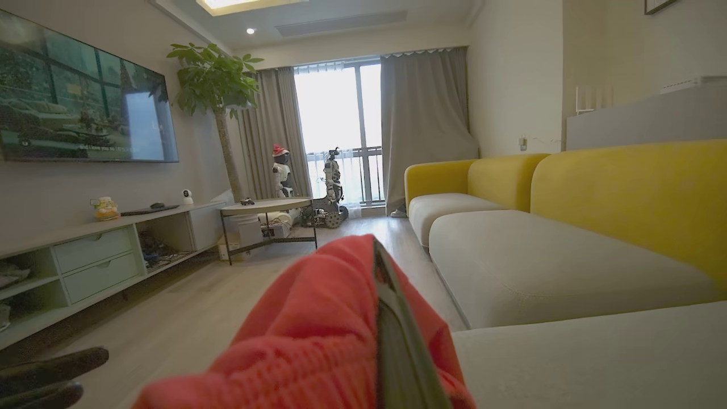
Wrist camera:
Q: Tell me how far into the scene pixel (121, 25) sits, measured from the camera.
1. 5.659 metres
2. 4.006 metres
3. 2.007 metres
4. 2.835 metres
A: 3
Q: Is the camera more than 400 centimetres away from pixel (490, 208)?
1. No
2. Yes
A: 1
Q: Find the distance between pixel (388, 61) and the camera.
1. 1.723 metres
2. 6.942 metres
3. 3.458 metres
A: 3
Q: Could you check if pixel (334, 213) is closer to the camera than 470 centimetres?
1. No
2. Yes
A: 2
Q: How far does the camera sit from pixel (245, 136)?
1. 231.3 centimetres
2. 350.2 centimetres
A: 2
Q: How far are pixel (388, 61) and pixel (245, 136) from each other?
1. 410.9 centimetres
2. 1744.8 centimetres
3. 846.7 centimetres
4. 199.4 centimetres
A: 4
